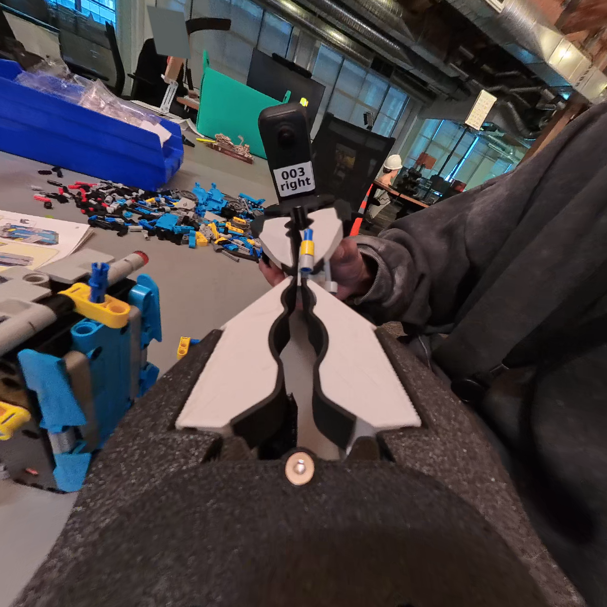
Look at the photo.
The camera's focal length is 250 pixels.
Along the camera's viewing axis, the surface at (279,134) is 23.2 centimeters out.
The real-world distance between the surface at (172,126) and the surface at (549,314) is approximately 74.4 centimeters.
The estimated depth of the surface at (283,317) from the camera is 10.1 centimeters.
The surface at (172,126) appears at a camera distance of 57.2 centimeters.
The surface at (29,156) is at a depth of 40.7 centimeters.
A straight line from the surface at (29,156) to the surface at (501,65) would be 646.6 centimeters long.
